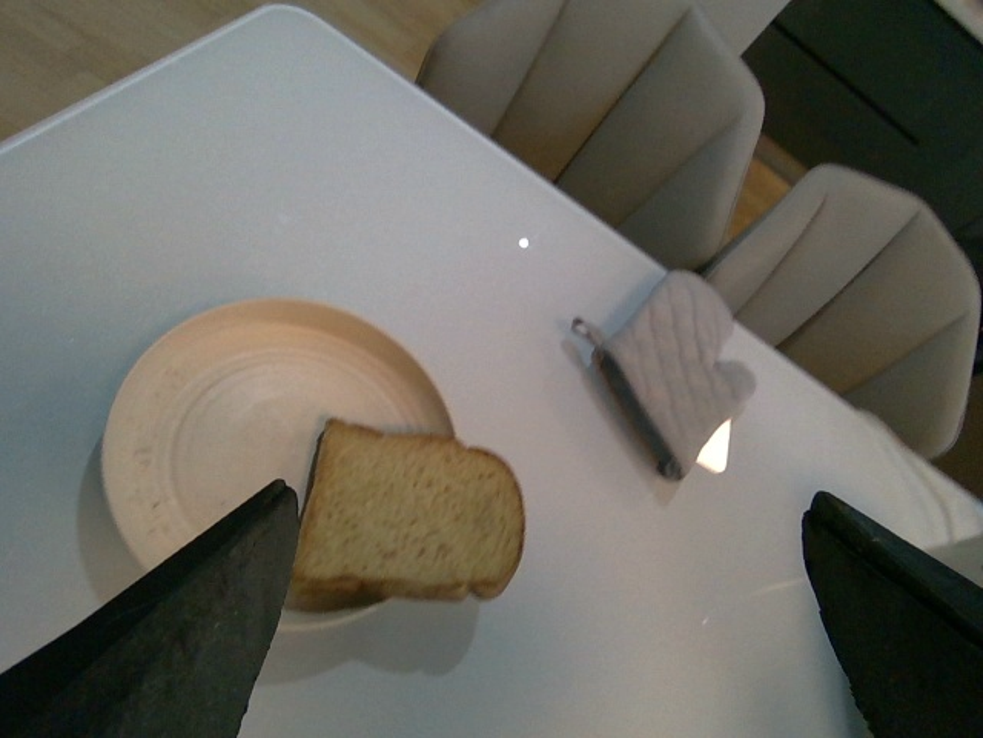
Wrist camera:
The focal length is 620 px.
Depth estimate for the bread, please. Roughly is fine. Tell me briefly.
Roughly 0.38 metres from the viewpoint.
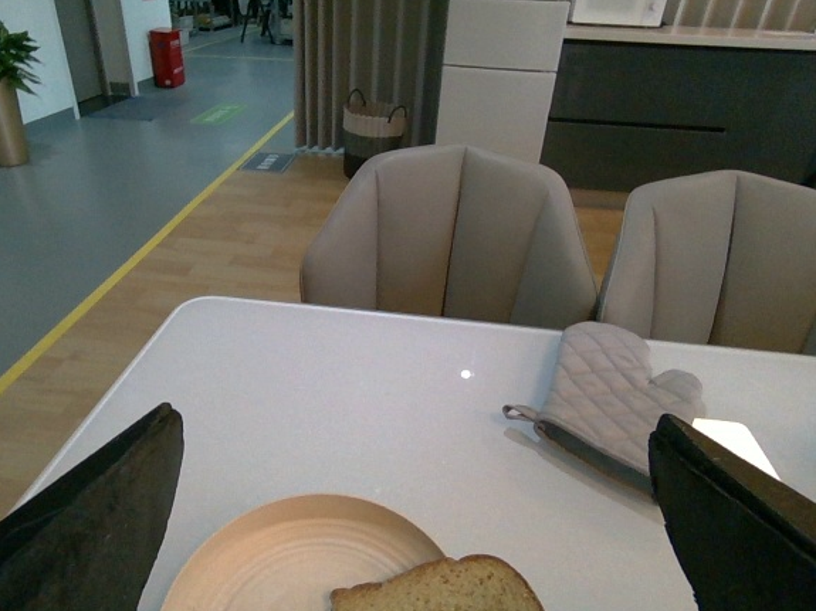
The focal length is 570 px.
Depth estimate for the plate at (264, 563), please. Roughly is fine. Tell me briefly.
Roughly 0.46 metres from the viewpoint.
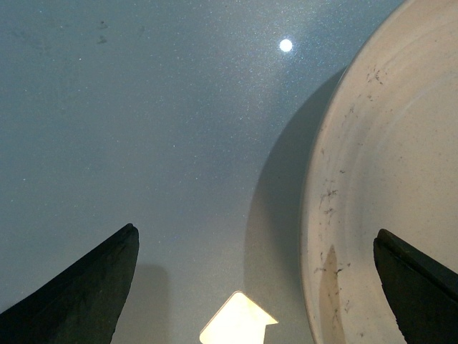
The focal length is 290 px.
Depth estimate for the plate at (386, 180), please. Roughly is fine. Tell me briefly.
Roughly 0.13 metres from the viewpoint.
